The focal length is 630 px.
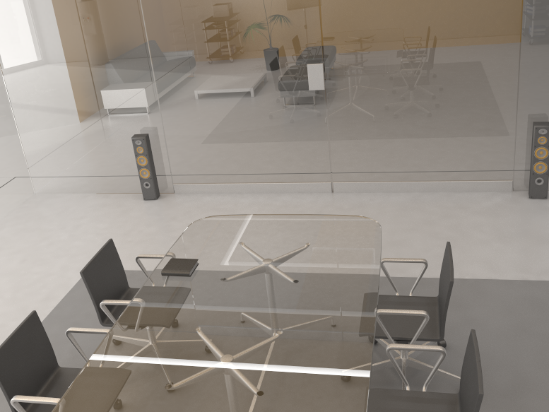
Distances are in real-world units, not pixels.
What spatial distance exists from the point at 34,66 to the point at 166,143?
1.58 metres

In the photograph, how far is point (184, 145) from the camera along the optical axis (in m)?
6.47

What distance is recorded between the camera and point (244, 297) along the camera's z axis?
3.45 metres

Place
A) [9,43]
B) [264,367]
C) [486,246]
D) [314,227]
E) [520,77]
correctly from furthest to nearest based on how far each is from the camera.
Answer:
[9,43]
[520,77]
[486,246]
[314,227]
[264,367]

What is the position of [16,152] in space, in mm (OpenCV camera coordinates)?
(-2826, -581, 6821)

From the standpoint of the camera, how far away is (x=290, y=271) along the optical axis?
365 cm

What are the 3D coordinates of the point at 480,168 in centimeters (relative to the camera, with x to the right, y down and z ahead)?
(194, -35, 593)

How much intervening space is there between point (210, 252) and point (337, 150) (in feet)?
8.40

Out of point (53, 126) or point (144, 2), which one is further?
point (53, 126)

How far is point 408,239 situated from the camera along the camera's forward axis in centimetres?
534

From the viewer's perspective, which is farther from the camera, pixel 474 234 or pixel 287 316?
pixel 474 234

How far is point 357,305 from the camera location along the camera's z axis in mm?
3279

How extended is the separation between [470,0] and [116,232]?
12.6 feet

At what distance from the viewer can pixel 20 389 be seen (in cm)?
321

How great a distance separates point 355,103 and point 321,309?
10.1ft

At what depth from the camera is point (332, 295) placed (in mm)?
3386

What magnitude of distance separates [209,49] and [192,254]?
107 inches

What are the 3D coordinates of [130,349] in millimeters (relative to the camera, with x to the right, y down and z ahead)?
(-717, 712, 3134)

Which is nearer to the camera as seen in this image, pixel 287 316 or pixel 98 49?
pixel 287 316

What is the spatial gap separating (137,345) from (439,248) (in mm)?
2871

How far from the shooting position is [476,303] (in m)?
4.41

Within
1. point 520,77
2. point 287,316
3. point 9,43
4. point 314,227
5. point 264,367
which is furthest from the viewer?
point 9,43

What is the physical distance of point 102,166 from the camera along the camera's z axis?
22.3 feet
